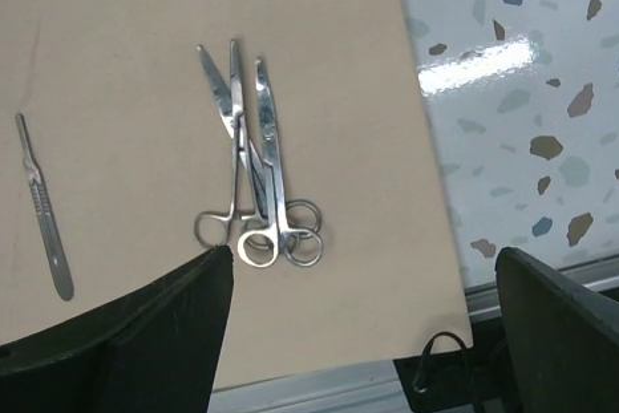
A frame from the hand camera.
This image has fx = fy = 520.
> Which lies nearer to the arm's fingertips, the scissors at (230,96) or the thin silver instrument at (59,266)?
The scissors sits closer.
